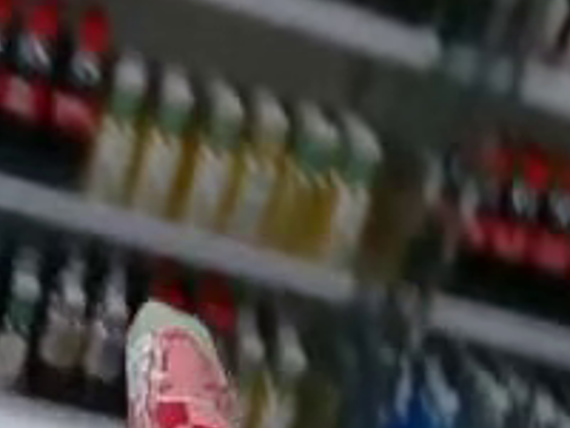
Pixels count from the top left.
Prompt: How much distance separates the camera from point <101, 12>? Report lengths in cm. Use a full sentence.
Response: Point <101, 12> is at a depth of 148.6 cm.

